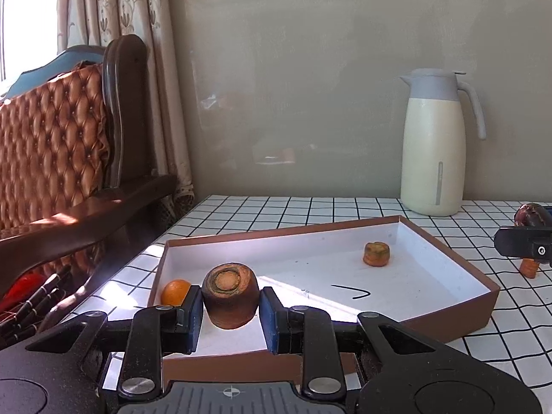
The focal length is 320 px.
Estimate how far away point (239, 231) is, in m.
0.55
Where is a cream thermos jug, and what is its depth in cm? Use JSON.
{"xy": [434, 145], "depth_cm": 47.3}
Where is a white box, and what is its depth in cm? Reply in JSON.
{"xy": [444, 276], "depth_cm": 31.5}
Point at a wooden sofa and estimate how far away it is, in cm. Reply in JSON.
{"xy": [32, 161], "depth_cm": 67.0}
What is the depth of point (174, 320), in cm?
10.6
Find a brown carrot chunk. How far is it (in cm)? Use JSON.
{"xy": [230, 295], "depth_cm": 14.2}
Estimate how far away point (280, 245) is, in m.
0.42
